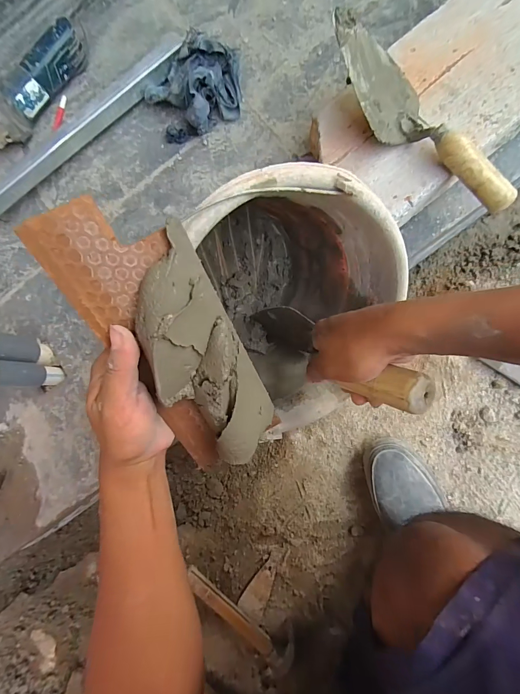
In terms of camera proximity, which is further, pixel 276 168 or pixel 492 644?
pixel 276 168

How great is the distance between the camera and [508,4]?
0.465 metres

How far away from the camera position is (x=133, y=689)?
248 mm

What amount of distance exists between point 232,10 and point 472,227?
1.993 ft

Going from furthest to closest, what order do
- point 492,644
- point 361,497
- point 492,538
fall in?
point 361,497 → point 492,538 → point 492,644

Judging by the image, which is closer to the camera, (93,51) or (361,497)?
(361,497)

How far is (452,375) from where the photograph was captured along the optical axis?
571 millimetres

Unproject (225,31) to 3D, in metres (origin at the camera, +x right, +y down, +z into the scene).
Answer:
(-0.065, -0.587, 0.624)

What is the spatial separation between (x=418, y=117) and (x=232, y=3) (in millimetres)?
461

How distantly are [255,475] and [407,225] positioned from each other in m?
0.499

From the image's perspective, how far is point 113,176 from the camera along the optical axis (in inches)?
24.76

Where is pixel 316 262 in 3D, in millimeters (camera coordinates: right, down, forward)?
(80, -119, 472)

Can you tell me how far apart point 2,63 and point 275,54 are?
1.917 ft

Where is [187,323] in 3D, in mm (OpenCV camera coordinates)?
(-51, -16, 233)

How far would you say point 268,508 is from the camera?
589mm

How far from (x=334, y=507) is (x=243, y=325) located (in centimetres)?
35.2

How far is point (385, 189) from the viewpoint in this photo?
464mm

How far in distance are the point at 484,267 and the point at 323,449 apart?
1.432 feet

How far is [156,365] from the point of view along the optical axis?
0.736 ft

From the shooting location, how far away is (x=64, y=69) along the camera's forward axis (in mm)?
635

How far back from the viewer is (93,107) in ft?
1.941

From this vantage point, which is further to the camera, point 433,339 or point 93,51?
point 93,51

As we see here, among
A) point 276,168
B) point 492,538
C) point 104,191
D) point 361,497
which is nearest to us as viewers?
point 492,538
